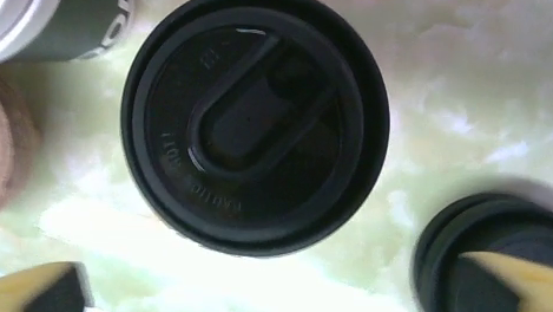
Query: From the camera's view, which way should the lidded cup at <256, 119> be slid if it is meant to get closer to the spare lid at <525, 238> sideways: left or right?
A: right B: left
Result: A
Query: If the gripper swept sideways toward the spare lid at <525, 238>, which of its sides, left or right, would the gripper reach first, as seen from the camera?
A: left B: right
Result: A
